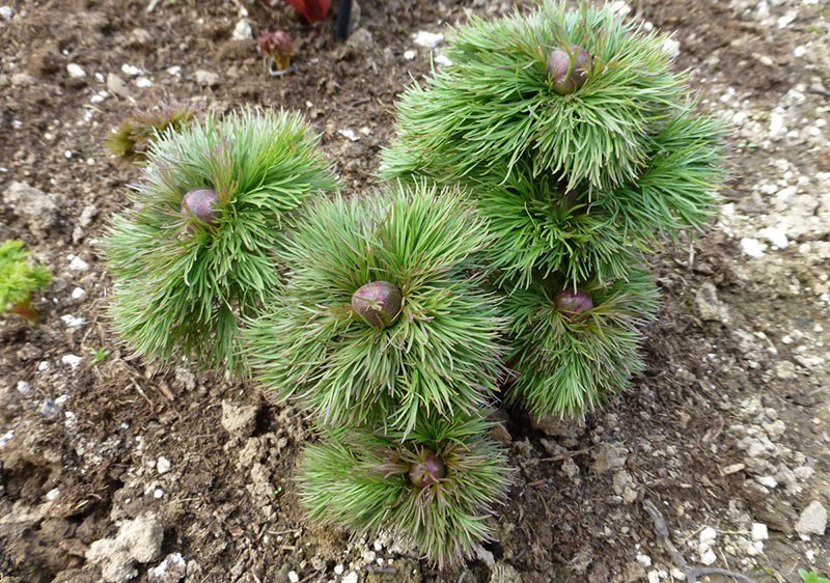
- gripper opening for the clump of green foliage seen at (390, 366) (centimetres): 10
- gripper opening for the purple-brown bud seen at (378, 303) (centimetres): 2
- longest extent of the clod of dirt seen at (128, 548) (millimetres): 38
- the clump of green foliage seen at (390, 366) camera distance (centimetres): 31
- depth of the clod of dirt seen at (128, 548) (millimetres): 402
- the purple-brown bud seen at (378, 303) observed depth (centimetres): 31
